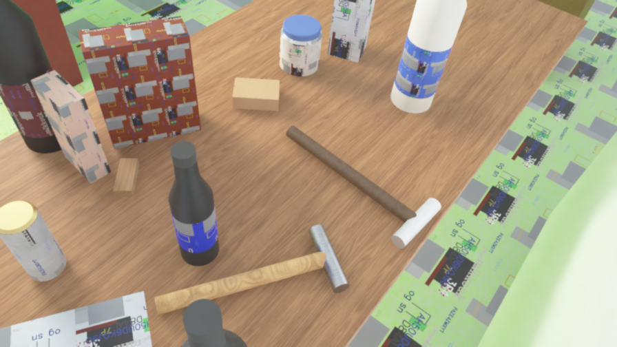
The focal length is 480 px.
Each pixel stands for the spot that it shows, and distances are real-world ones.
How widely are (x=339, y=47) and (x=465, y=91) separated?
11.73 inches

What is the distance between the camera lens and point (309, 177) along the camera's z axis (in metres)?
0.873

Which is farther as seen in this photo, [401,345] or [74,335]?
[401,345]

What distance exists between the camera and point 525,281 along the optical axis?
1.323 m

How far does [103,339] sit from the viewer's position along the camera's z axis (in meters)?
0.657

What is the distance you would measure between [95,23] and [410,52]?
6.278 feet

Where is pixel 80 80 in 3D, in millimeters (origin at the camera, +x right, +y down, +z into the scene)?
(-959, -389, 2019)

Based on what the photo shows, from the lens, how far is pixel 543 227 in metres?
1.717

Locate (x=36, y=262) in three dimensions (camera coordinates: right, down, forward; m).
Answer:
(-0.374, 0.123, 0.662)

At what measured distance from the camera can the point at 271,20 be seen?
1.192 meters

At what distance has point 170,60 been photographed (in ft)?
2.580

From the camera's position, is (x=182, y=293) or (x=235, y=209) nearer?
(x=182, y=293)

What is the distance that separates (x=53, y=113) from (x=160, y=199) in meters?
0.210

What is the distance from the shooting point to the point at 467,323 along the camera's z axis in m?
1.474

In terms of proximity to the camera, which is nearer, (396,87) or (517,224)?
(396,87)

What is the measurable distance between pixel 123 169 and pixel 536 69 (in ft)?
3.123

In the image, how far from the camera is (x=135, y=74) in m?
0.780
